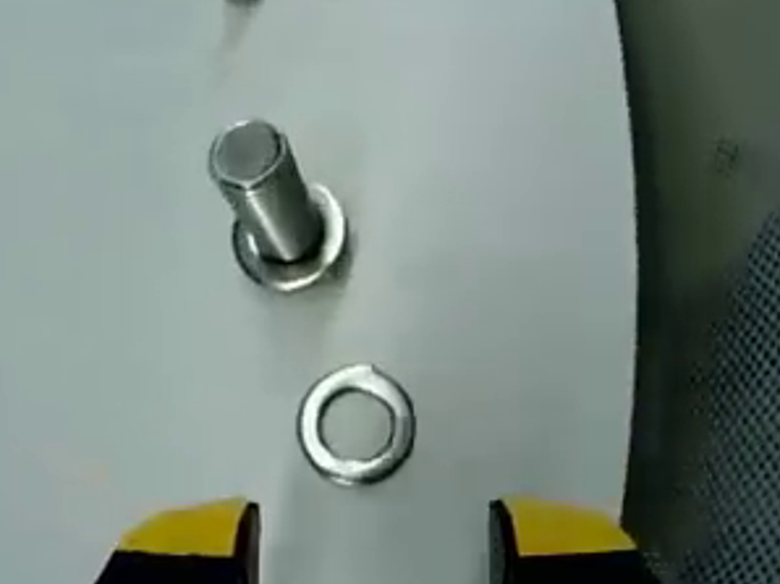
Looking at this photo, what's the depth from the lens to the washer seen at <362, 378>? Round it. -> The depth is 17 cm.
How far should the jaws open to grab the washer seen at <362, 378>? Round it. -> Probably around 4 cm.
